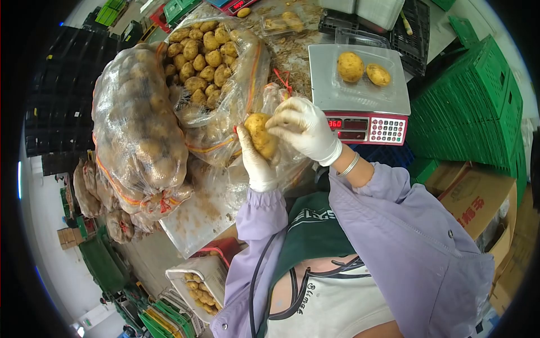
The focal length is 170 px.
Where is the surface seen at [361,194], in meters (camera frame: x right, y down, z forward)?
(0.146, 0.043, 0.295)

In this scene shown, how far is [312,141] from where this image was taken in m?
0.246

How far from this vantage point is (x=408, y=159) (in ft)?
3.567

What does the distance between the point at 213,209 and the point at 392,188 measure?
25.06 inches

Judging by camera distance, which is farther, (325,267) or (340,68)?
(340,68)

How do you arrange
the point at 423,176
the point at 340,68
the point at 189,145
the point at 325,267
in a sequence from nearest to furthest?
the point at 325,267
the point at 340,68
the point at 189,145
the point at 423,176

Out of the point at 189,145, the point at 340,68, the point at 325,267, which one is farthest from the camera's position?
the point at 189,145

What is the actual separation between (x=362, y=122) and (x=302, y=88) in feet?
0.751

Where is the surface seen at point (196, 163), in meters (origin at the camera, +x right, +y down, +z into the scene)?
(-0.356, -0.032, 0.650)

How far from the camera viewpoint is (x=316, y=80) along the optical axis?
0.424m

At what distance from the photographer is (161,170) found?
34.2 centimetres

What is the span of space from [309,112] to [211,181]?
0.535 meters

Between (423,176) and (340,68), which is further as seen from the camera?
(423,176)

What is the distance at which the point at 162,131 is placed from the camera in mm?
361

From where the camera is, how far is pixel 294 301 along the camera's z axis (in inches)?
7.07

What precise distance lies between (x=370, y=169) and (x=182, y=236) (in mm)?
877

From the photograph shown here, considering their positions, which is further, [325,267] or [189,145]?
[189,145]

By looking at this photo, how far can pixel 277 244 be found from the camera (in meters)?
0.316

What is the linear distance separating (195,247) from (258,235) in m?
0.630

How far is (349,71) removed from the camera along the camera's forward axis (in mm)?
356

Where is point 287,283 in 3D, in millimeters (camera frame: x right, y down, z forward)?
(7, 156, 206)

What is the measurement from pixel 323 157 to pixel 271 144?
0.088 metres

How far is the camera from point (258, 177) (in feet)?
0.929
